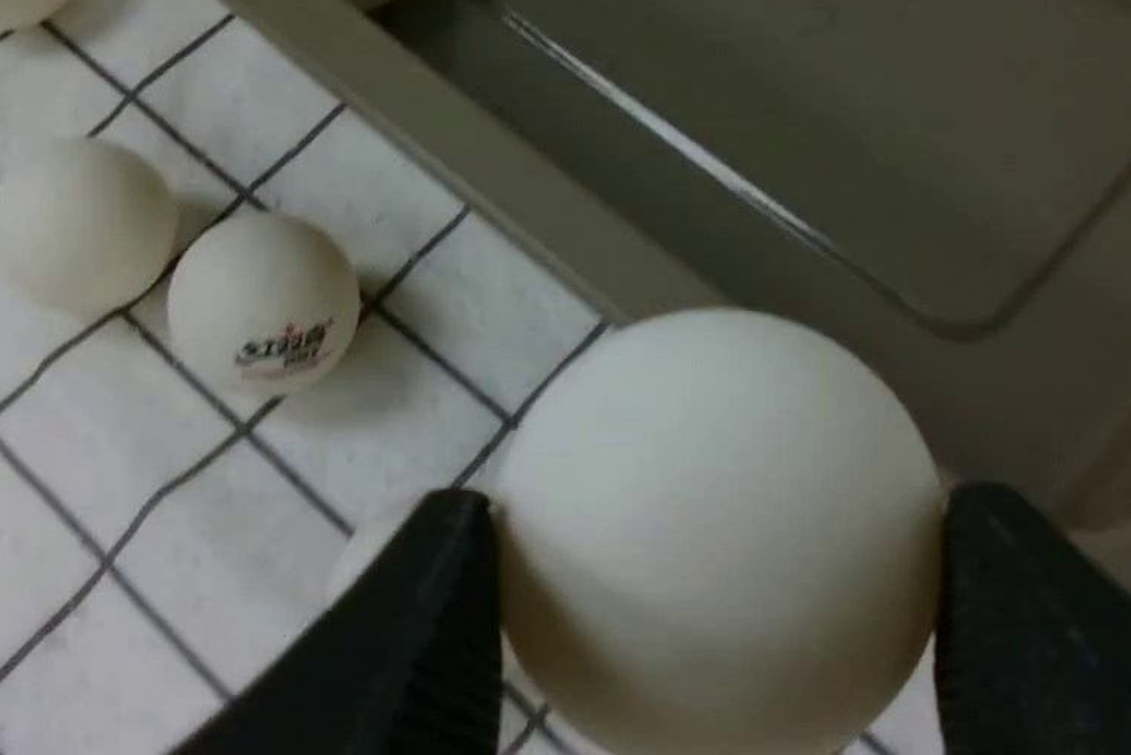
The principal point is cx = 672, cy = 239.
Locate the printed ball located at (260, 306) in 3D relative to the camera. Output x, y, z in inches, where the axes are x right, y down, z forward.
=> (-3.5, 0.6, 11.4)
